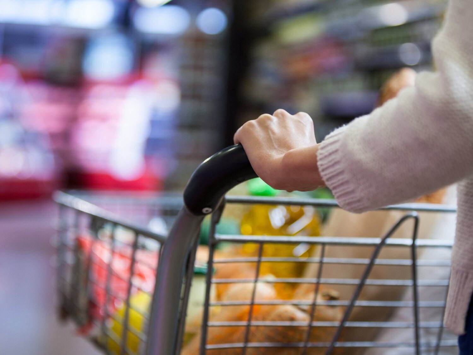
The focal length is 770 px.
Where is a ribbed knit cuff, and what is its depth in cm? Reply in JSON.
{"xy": [337, 172], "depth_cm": 86.8}
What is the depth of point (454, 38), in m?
0.85
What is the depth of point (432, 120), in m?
0.82
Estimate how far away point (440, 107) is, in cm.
81.6
